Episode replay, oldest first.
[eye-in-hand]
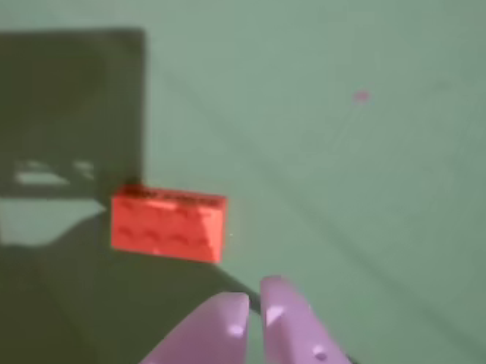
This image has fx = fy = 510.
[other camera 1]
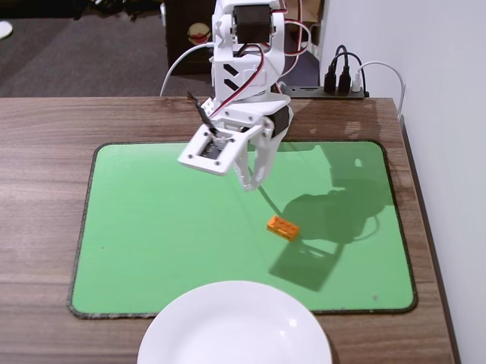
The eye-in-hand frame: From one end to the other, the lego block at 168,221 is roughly 4 cm.
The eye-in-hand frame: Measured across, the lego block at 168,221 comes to 2 cm.
